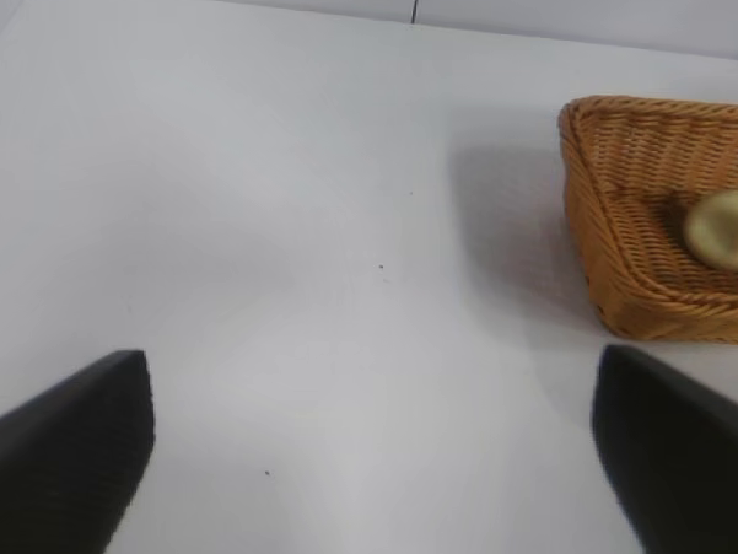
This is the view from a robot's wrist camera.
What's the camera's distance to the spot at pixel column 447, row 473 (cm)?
About 37.4 centimetres.

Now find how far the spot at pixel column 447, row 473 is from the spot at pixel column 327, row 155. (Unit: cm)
28.1 centimetres

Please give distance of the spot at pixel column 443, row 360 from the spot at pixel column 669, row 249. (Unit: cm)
Looks like 20.3 centimetres.

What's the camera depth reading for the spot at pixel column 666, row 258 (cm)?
47.4 centimetres or so.

